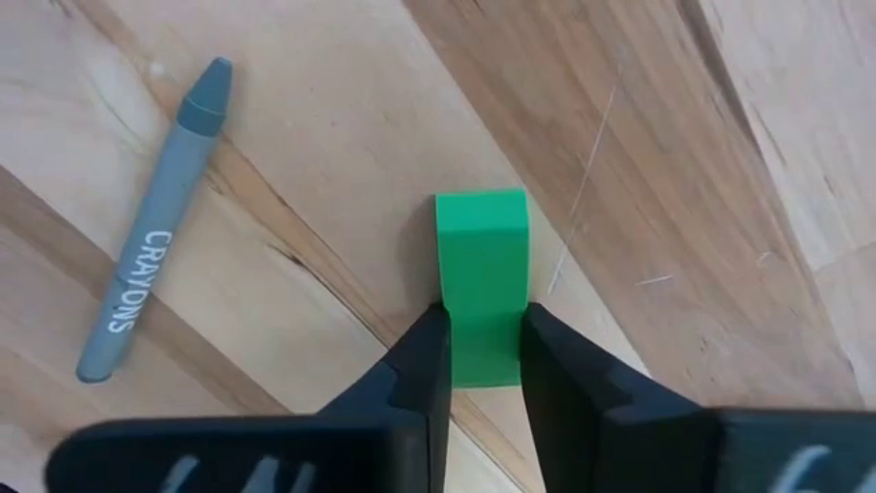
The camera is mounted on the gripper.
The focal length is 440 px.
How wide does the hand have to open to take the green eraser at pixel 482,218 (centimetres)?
1.8 cm
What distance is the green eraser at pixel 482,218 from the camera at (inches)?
3.5 in
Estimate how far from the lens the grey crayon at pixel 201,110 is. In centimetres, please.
8.2 cm
